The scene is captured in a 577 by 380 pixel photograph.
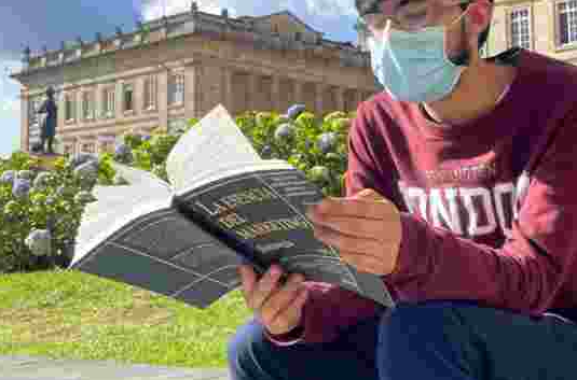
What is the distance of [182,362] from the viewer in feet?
13.2

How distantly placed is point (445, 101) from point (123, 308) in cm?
491

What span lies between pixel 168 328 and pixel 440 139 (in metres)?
3.86

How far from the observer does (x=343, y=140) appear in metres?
7.85

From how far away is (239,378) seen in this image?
1.70m

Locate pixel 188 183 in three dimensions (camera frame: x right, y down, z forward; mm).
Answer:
(-144, -10, 1199)

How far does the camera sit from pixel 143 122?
49.3 m

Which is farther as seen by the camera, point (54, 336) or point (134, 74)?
point (134, 74)

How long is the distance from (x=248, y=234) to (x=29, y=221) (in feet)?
25.3

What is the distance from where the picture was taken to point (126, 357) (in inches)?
174

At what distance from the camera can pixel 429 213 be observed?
1.68 m

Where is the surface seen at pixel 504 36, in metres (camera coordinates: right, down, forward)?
(8.95, -6.40, 33.82)

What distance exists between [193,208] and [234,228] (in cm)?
10

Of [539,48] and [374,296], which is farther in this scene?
[539,48]

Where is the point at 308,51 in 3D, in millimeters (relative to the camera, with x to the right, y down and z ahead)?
(1297, -8766, 51852)

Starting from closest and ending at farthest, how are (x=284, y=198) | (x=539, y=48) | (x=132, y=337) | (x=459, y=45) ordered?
(x=284, y=198)
(x=459, y=45)
(x=132, y=337)
(x=539, y=48)

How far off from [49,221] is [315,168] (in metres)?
2.91

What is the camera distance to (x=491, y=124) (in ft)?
5.22

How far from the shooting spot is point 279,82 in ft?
165

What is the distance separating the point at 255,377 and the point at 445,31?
0.80 meters

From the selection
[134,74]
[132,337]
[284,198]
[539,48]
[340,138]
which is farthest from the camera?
[134,74]

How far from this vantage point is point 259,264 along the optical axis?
144 centimetres

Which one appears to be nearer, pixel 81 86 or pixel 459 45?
pixel 459 45
